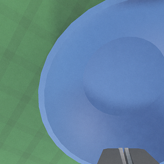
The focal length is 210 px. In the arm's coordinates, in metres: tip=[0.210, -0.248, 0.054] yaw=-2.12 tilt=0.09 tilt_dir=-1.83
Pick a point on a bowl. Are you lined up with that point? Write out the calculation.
Bowl: at (124, 81)
Where the gripper would land: (98, 87)
Error right in the picture ~ 0.018 m
Error up in the picture ~ 0.004 m
Picture right, in the arm's axes = (cos(yaw), sin(yaw)) = (cos(-2.12), sin(-2.12)) = (-0.522, -0.853)
Picture up, in the arm's axes = (-sin(yaw), cos(yaw)) = (0.853, -0.522)
Move = error right * picture right + error up * picture up = 0.018 * (-0.522, -0.853) + 0.004 * (0.853, -0.522) = (-0.006, -0.017) m
New position = tip + move = (0.210, -0.248) + (-0.006, -0.017) = (0.204, -0.265) m
Distance to move = sqrt((-0.006)**2 + (-0.017)**2) = 0.018 m
Lined up (within 0.02 m)? 0.018 < 0.02, so yes
